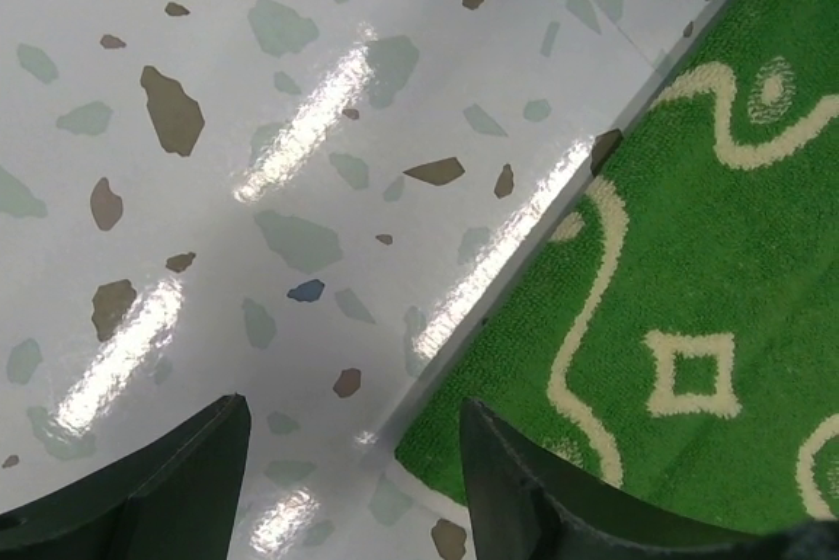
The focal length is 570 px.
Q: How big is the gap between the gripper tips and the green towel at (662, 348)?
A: 4.3 in
